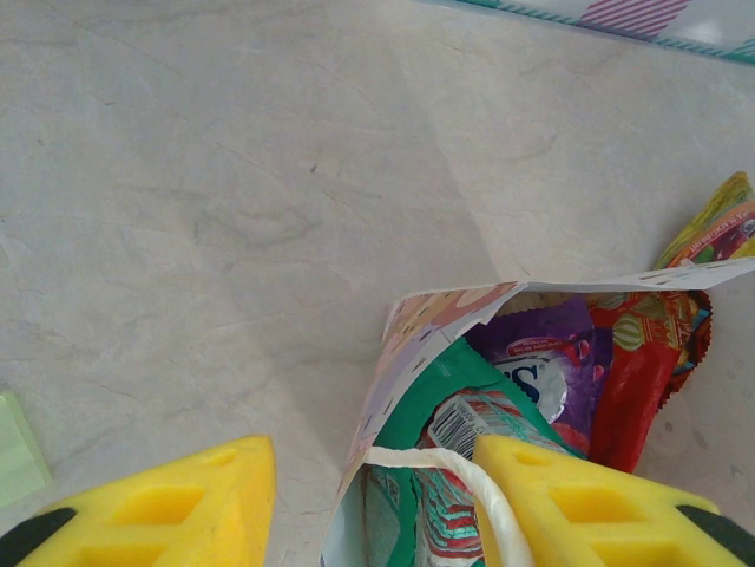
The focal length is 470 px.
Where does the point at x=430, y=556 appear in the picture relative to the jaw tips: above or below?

Below.

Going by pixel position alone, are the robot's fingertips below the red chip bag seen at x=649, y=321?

Yes.

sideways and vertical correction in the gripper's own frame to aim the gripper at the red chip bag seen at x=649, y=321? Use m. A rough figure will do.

0.14 meters to the right, 0.05 meters down.

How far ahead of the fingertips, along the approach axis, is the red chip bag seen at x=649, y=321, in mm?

Approximately 135 millimeters.

